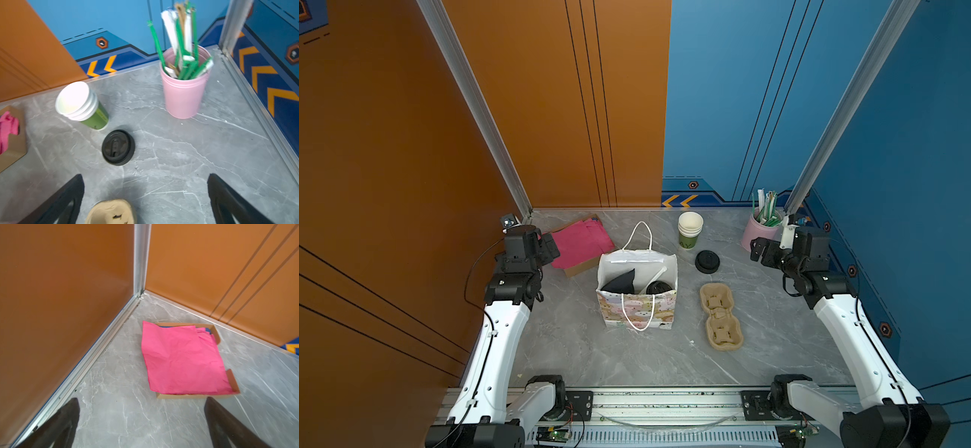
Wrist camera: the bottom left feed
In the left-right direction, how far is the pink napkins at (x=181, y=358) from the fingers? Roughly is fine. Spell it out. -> Right one hundred fourteen millimetres
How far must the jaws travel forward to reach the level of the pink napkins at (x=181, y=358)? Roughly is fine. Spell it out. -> Two hundred forty-three millimetres
